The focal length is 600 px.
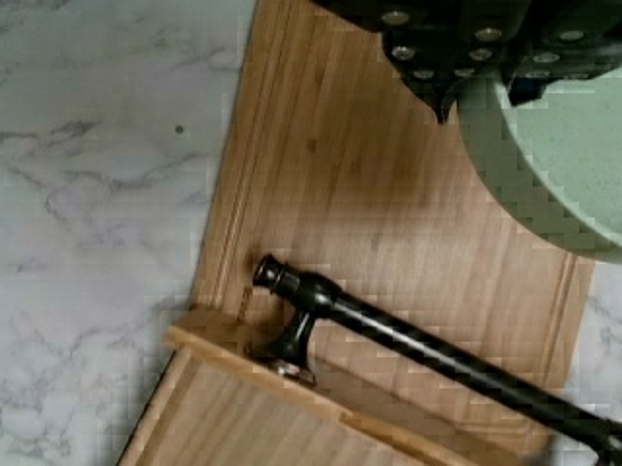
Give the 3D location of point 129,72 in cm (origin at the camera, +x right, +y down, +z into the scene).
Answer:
(-14.2, -12.6, 48.0)

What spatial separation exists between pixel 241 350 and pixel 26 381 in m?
0.218

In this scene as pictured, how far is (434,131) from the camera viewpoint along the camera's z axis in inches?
17.96

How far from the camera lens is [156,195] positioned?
48.3 cm

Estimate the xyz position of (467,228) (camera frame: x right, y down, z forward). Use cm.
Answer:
(12.1, -0.4, 45.8)

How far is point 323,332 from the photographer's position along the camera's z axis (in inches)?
18.28

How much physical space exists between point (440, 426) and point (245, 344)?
16.0 centimetres

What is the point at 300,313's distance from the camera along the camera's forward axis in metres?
0.396

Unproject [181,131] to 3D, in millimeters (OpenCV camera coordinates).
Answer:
(-102, -81, 480)

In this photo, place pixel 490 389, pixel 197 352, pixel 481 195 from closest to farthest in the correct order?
pixel 197 352 → pixel 490 389 → pixel 481 195

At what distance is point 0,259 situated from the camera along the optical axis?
1.600 feet

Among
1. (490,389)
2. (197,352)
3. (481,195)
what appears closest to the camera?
(197,352)

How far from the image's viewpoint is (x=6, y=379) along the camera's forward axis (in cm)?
49.2

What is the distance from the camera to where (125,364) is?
489 millimetres

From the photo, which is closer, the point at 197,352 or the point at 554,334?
the point at 197,352

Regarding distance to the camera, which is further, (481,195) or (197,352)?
(481,195)

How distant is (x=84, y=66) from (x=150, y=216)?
0.127 metres

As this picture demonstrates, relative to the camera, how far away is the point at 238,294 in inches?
18.31

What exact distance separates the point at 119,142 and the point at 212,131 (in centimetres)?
7.4

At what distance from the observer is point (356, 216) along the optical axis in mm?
461

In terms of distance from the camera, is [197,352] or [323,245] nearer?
[197,352]

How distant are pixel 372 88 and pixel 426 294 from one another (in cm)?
16.4

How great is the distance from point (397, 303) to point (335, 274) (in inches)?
2.10
